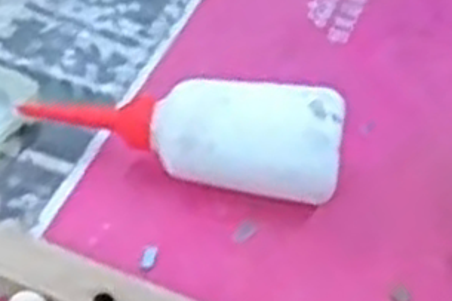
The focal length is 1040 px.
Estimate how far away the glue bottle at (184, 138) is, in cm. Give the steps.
Edges: (18, 105), (341, 159)
Actual span ≈ 17.9 cm
Apparent span = sqrt((341 - 18)^2 + (159 - 105)^2) = 327 px
Distance = focal length * actual span / apparent span = 1040 * 17.9 / 327 = 56.9 cm
